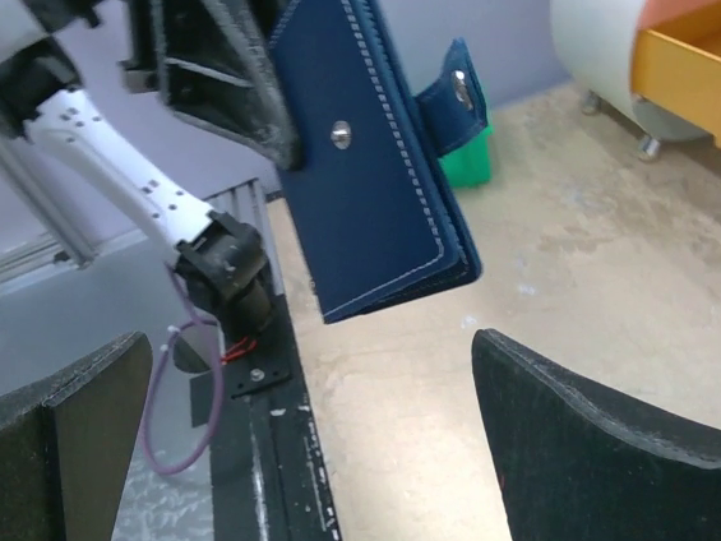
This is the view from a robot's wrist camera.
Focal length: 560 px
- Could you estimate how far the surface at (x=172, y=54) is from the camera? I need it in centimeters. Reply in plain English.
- Seen from the camera, the surface at (x=172, y=54) lies at a depth of 22.4 cm.
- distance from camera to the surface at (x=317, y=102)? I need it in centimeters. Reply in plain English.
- From the viewpoint of this photo, the surface at (x=317, y=102) is 18.4 cm away.
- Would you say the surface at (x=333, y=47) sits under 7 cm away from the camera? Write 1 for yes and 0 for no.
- 0
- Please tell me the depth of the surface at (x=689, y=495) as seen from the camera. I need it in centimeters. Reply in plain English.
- The estimated depth of the surface at (x=689, y=495) from the camera is 6.6 cm.
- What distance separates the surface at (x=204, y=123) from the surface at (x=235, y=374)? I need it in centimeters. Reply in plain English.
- In the real scene, the surface at (x=204, y=123) and the surface at (x=235, y=374) are separated by 41.4 cm, point to point.
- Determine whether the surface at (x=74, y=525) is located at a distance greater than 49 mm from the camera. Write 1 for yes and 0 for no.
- 1
